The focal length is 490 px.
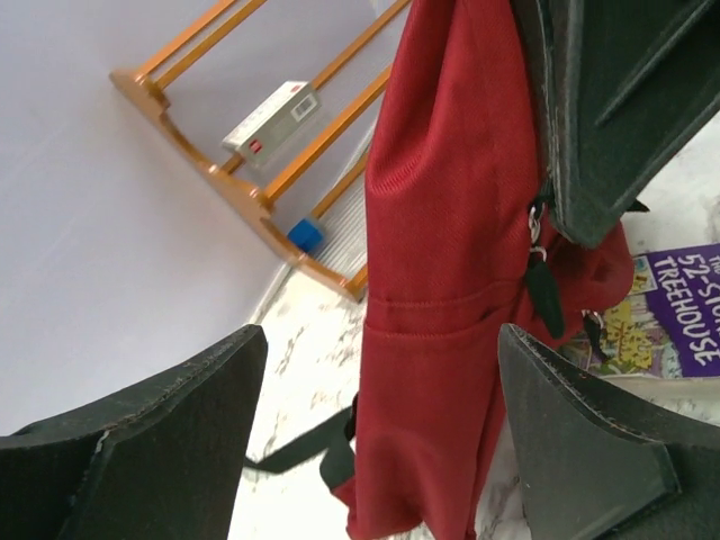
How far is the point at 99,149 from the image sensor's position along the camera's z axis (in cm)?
52.2

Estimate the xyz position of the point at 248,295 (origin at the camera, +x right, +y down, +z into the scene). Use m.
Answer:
(-0.151, 0.035, 0.683)

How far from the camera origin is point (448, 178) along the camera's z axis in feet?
0.541

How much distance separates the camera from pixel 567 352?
1.250 feet

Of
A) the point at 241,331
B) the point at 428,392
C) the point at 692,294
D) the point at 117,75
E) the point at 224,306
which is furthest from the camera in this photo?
the point at 224,306

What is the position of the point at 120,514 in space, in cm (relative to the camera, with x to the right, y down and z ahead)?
(-3.5, 3.7, 7.5)

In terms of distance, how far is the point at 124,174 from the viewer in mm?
542

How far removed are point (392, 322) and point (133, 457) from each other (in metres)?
0.118

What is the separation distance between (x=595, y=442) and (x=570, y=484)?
16 millimetres

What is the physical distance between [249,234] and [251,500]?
334 mm

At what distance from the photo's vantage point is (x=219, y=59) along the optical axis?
2.024 ft

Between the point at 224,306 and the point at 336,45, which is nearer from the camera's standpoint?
the point at 224,306

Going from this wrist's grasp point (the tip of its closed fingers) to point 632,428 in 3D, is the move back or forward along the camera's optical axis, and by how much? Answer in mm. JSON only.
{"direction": "back", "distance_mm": 80}

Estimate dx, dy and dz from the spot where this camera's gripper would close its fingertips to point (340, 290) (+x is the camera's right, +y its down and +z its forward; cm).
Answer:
(-2.9, 0.4, 43.5)

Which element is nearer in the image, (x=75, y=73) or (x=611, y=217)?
(x=611, y=217)

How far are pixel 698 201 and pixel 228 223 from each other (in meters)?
0.535

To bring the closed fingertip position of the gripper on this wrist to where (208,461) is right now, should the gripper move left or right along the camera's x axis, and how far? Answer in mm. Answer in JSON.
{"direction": "left", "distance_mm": 39}

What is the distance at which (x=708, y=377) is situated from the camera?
31.1cm

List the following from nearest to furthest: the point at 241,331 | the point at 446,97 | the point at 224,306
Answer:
the point at 241,331 < the point at 446,97 < the point at 224,306

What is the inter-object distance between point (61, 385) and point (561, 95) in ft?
1.789

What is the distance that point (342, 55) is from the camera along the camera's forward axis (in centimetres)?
65.8

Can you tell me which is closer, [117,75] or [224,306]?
[117,75]

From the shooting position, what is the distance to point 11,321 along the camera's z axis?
0.477m

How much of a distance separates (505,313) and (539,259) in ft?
0.079

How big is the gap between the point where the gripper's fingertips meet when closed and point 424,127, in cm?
7.6

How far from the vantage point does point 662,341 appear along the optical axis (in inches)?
13.63

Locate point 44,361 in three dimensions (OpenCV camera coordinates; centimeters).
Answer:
(-30.8, 9.0, 50.2)
